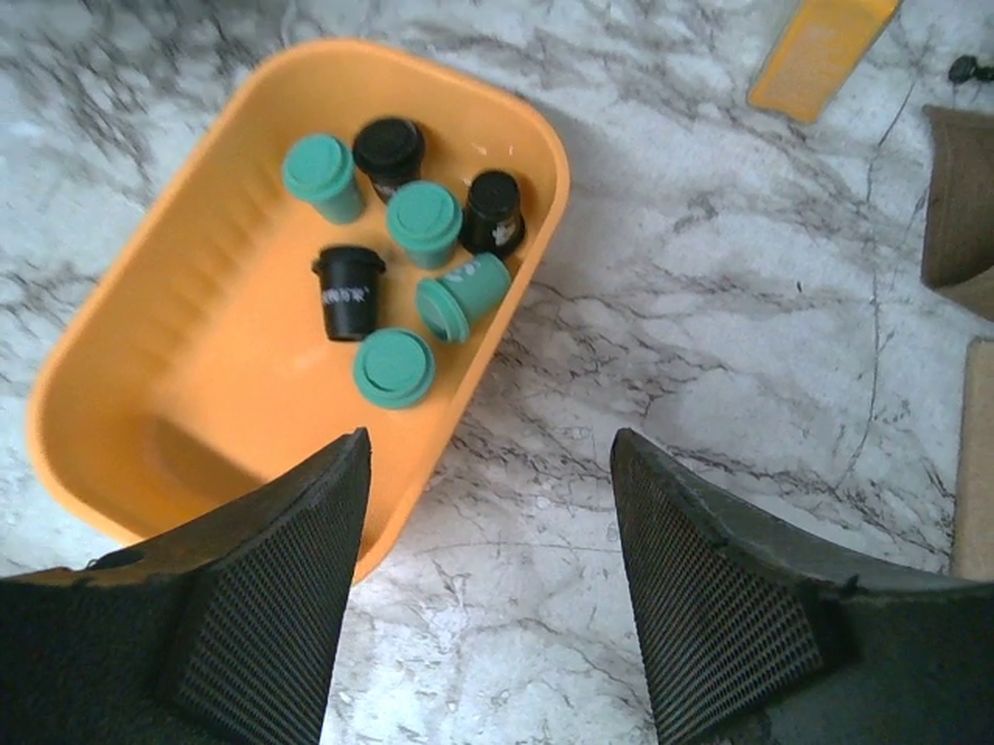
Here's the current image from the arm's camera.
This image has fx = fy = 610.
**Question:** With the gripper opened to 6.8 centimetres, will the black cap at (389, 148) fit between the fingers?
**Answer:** yes

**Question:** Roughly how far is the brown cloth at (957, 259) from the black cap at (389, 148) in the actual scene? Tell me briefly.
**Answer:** Approximately 30.3 centimetres.

